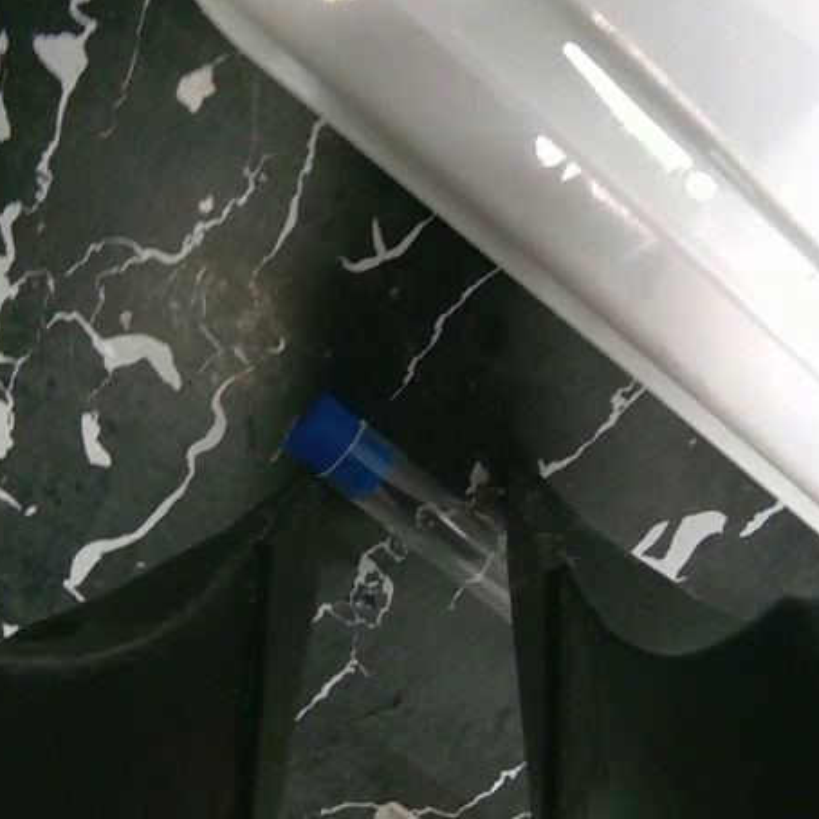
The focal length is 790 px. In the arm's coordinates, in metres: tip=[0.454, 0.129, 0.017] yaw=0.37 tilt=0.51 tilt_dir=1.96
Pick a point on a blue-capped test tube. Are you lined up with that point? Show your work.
Blue-capped test tube: at (336, 444)
Spot straight below the gripper: (411, 480)
Error right in the picture ≈ -0.013 m
Error up in the picture ≈ 0.010 m
Picture right, in the arm's axes = (cos(yaw), sin(yaw)) = (cos(0.37), sin(0.37)) = (0.932, 0.362)
Picture up, in the arm's axes = (-sin(yaw), cos(yaw)) = (-0.362, 0.932)
Move = error right * picture right + error up * picture up = -0.013 * (0.932, 0.362) + 0.010 * (-0.362, 0.932) = (-0.016, 0.005) m
Target = tip + move = (0.454, 0.129) + (-0.016, 0.005) = (0.438, 0.134) m
Length of the move = sqrt((-0.016)^2 + 0.005^2) = 0.017 m
Lined up (within 0.02 m)? 0.017 < 0.02, so yes
